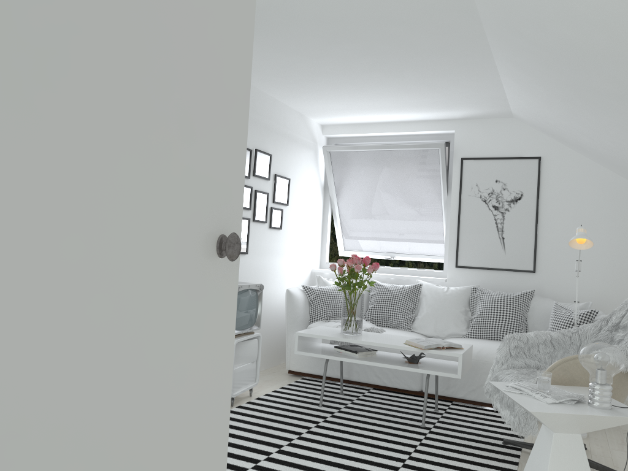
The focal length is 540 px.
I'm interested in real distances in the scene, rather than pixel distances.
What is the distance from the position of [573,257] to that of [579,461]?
284 centimetres

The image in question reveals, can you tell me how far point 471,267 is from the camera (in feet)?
17.1

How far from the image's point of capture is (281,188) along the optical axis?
5.12 m

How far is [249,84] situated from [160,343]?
397 millimetres

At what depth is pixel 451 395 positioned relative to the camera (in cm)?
420

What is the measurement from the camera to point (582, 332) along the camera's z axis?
3377 mm

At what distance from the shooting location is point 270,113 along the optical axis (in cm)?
489

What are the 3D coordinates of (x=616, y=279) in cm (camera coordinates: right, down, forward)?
(262, 39, 472)

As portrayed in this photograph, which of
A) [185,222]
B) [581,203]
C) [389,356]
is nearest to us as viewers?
[185,222]

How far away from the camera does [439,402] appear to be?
424 cm

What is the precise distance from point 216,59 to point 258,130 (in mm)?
4046

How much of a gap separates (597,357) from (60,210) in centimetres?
236

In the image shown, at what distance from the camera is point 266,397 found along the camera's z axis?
409 centimetres

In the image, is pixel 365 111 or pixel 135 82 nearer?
pixel 135 82

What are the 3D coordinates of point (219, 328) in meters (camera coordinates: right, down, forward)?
(-0.13, 0.13, 0.77)

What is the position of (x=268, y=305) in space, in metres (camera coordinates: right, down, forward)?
(-0.42, 0.64, 5.01)

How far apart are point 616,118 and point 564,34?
100cm

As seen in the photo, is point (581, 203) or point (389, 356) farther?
point (581, 203)

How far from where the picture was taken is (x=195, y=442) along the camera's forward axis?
2.42 feet

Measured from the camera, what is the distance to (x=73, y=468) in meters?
0.57

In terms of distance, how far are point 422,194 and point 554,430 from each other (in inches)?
137

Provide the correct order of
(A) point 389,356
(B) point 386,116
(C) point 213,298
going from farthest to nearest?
(B) point 386,116, (A) point 389,356, (C) point 213,298

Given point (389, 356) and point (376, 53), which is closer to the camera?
point (376, 53)
